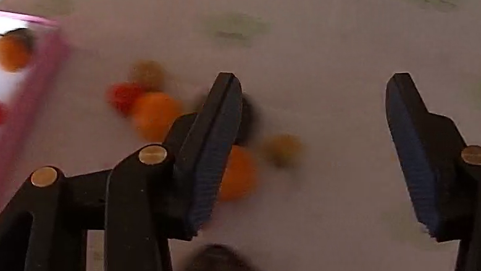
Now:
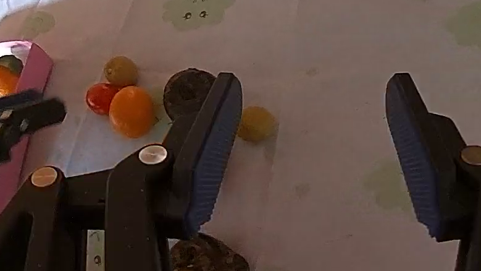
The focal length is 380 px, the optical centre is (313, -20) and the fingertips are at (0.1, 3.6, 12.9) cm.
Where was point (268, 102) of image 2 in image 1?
[295, 132]
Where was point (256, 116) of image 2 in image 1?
[284, 144]
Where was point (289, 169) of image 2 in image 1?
[310, 197]
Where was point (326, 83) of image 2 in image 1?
[351, 124]
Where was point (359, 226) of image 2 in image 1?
[371, 253]
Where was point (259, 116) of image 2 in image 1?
[286, 144]
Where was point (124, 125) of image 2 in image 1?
[146, 130]
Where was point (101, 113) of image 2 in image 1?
[122, 114]
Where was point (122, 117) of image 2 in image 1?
[145, 121]
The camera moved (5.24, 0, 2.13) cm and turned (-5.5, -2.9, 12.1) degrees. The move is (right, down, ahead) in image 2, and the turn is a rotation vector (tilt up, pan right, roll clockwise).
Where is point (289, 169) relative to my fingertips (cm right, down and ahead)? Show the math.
Same point in image 1: (310, 197)
Lens distortion: too large to triangulate
Estimated depth: about 21.3 cm
Right of the camera: about -1.5 cm
Down from the camera: about 11.5 cm
From the fingertips = (right, down, depth) - fingertips = (-1.5, 11.5, 21.3) - (0.1, 3.6, 12.9) = (-1.6, 7.9, 8.4) cm
If I closed now, would that point be between the fingertips? no
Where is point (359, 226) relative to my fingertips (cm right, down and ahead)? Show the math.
Same point in image 1: (371, 253)
Lens distortion: too large to triangulate
Estimated depth: about 18.1 cm
Right of the camera: about 2.5 cm
Down from the camera: about 13.8 cm
From the fingertips = (right, down, depth) - fingertips = (2.5, 13.8, 18.1) - (0.1, 3.6, 12.9) = (2.4, 10.2, 5.2) cm
If I closed now, would that point be between the fingertips? no
